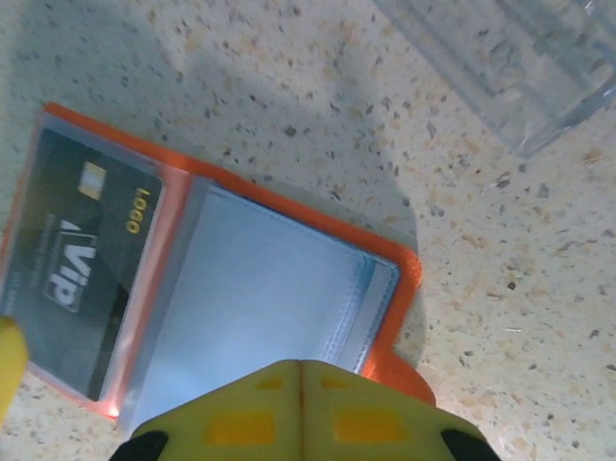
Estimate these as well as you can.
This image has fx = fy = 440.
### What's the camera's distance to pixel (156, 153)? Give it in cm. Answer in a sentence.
The camera sees pixel (156, 153) at a depth of 14.3 cm.

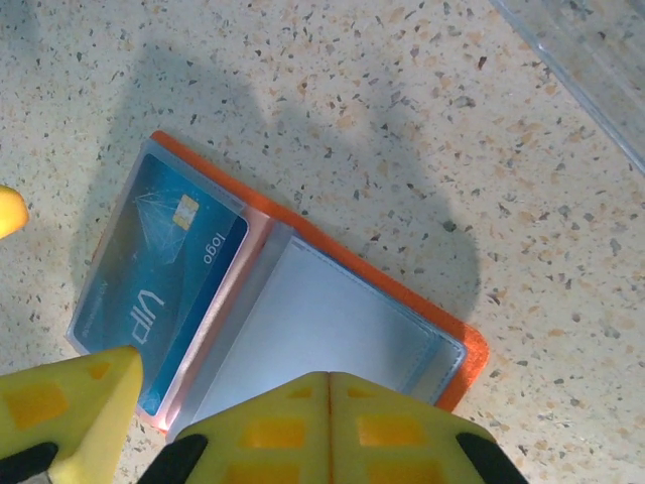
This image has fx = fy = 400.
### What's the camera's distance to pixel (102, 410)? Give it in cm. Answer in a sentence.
The camera sees pixel (102, 410) at a depth of 8.5 cm.

